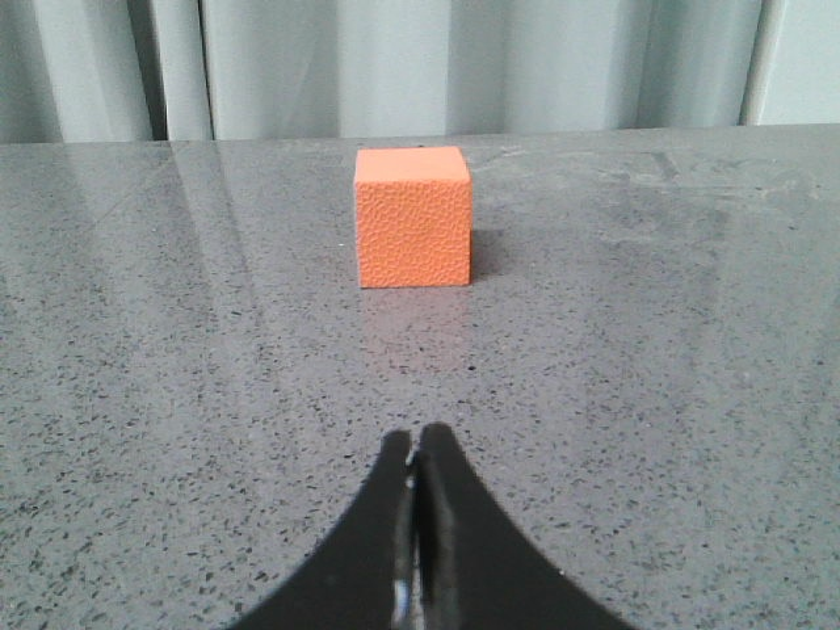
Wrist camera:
> In this picture, how far from the camera is the orange cube, in millimetres? Leave out the unit.
330
> My fingers vs the orange cube: how far apart, left to right, in millimetres?
left 6
